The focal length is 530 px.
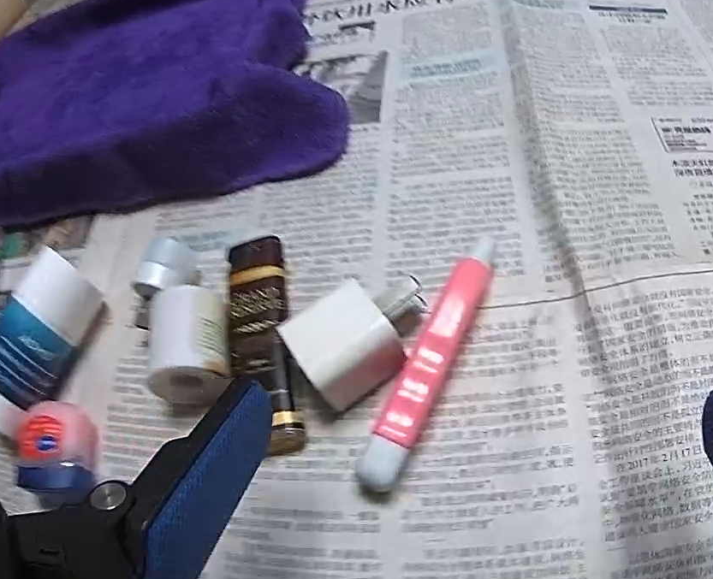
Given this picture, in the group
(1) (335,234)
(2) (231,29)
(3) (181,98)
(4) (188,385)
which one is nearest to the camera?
(4) (188,385)

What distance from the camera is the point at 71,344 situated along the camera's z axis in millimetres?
193

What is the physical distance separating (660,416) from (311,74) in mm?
228

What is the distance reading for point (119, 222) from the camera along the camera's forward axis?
0.238 meters

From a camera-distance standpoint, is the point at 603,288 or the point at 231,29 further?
the point at 231,29

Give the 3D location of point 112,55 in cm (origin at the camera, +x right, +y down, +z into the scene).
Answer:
(-19.1, -16.2, 33.5)

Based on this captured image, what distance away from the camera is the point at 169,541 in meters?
0.075

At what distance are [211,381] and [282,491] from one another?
4.1 centimetres

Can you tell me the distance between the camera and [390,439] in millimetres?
141

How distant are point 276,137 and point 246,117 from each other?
1.6cm

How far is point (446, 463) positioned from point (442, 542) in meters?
0.024

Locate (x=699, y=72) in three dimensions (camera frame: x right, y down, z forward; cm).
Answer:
(16.3, -10.6, 20.1)

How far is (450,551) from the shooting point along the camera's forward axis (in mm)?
134

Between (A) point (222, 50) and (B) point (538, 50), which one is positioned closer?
(B) point (538, 50)

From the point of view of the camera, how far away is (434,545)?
0.136m

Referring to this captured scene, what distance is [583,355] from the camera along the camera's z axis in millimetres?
151

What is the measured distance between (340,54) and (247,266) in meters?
0.142

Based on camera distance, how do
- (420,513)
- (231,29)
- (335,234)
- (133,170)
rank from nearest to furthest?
(420,513)
(335,234)
(133,170)
(231,29)

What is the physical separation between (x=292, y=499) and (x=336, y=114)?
0.156m

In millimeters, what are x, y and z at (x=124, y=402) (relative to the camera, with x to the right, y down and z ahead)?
(-91, 44, 187)

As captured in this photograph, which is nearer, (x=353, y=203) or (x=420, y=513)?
(x=420, y=513)

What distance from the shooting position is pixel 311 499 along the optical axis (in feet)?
0.499

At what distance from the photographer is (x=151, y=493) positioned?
0.079 meters
